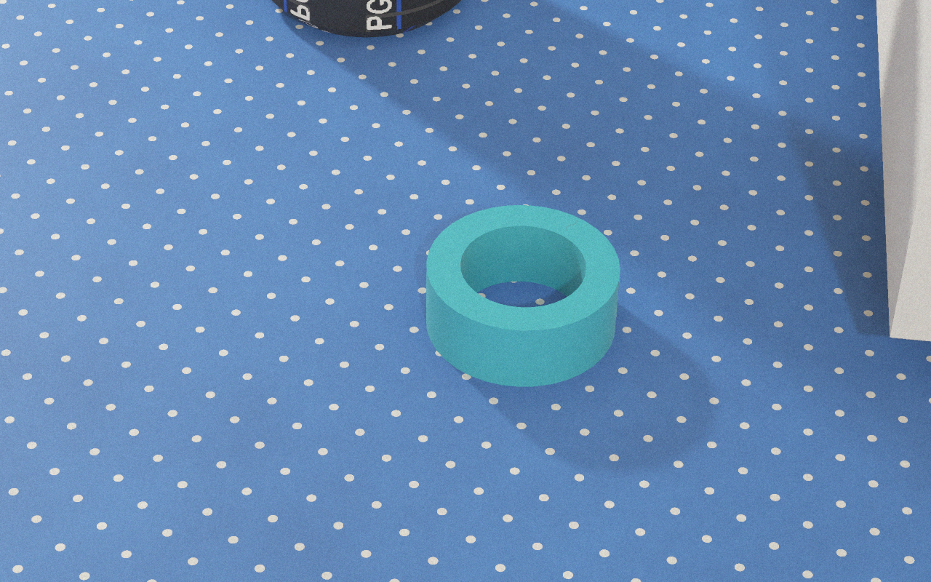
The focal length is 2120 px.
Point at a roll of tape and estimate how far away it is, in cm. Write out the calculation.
Pixel: (521, 332)
Opposite edges: (426, 296), (617, 296)
Size in pixels = 617 − 426 = 191 px
Actual size ≈ 4.8 cm
Depth = focal length × actual size ÷ size in pixels = 2120 × 4.8 ÷ 191 = 53.3 cm
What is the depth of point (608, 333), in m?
0.539
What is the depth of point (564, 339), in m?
0.525
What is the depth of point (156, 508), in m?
0.499
